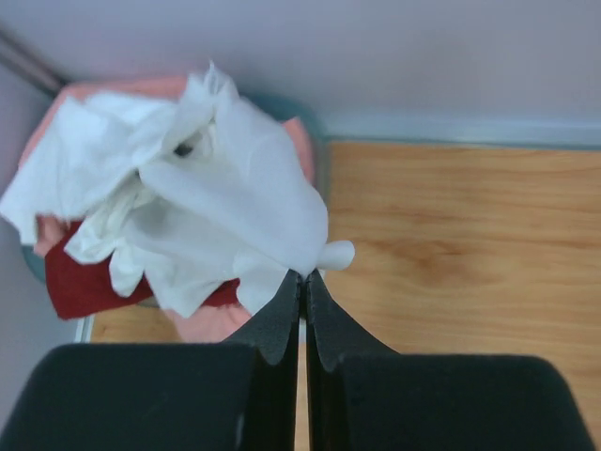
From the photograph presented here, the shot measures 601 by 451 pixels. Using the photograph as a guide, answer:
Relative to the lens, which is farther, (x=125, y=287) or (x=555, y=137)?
(x=555, y=137)

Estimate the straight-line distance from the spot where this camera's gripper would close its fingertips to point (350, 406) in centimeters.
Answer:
11.7

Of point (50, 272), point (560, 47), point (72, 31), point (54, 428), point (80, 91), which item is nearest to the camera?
point (54, 428)

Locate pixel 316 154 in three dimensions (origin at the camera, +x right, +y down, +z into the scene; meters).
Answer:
(0.011, -0.083, 0.415)

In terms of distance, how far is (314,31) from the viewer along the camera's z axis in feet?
1.11

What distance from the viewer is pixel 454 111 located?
0.45 metres

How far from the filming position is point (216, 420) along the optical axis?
0.095 ft

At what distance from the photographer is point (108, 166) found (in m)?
0.38

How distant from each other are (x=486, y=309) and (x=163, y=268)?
364 millimetres

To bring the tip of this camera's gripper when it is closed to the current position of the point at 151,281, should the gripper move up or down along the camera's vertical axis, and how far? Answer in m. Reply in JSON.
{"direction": "down", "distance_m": 0.033}

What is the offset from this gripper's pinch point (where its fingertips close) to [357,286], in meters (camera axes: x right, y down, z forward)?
(0.063, 0.051, 0.302)

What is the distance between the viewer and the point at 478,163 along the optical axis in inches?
18.12

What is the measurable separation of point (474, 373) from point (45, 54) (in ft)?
1.75

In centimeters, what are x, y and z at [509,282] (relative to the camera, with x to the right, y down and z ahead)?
(24.0, 6.4, 43.0)

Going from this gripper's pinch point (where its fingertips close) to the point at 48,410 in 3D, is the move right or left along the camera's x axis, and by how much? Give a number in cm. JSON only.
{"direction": "left", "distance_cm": 2.0}

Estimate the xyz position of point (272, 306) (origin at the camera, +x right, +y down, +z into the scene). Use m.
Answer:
(-0.009, 0.022, 0.101)

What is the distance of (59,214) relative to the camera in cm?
39.3

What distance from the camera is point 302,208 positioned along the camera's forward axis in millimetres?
167

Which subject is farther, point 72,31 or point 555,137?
point 555,137

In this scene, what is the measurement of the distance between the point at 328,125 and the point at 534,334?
358 mm

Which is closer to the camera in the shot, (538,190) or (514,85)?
(514,85)

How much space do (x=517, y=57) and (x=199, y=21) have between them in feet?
0.99

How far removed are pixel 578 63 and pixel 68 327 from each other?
26.13 inches

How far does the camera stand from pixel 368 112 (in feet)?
1.55

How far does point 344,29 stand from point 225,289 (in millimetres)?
270

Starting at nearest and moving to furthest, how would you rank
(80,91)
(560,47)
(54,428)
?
1. (54,428)
2. (560,47)
3. (80,91)

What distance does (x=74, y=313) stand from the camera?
0.39 metres
